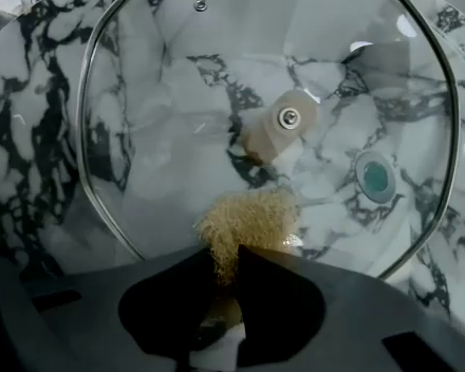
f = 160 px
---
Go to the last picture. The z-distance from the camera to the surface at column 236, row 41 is 7.4 in.
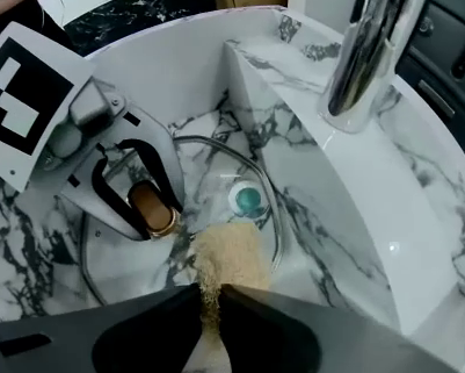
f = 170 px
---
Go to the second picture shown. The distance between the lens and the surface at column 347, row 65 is 4.2 in.
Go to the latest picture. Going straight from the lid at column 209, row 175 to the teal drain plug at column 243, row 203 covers 2.8 in.
